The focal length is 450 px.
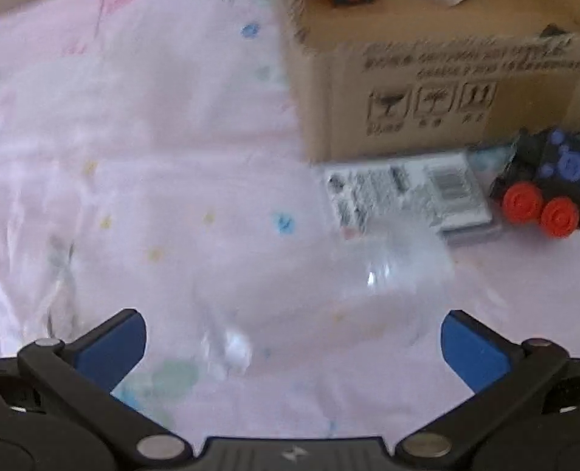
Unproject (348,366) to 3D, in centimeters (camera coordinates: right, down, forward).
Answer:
(2.4, 5.4, 18.2)

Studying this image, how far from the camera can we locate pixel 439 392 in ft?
0.567

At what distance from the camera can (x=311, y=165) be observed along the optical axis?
0.771 ft

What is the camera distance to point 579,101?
214 millimetres

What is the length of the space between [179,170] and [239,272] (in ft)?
0.233

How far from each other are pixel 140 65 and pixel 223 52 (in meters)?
0.060

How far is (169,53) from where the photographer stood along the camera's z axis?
29.9cm

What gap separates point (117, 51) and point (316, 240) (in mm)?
219

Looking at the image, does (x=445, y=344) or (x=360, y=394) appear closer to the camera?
(x=445, y=344)

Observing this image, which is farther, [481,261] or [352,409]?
[481,261]

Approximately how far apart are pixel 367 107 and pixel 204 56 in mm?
148

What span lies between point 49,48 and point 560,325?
0.405 m

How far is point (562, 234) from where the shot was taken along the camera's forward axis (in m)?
0.191

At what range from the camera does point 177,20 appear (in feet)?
1.060

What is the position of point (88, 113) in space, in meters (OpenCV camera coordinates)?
(-0.131, -0.077, 0.265)

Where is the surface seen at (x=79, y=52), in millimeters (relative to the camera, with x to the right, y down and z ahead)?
(-166, -141, 308)

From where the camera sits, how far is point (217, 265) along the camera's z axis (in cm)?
20.8

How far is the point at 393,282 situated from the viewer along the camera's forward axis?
0.658 feet

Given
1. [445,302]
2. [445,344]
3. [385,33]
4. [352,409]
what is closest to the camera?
[445,344]

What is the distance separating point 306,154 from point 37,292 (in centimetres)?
15.4

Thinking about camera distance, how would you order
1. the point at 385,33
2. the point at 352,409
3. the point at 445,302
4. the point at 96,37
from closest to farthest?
the point at 352,409 → the point at 445,302 → the point at 385,33 → the point at 96,37

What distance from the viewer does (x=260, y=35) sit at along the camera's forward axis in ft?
1.011
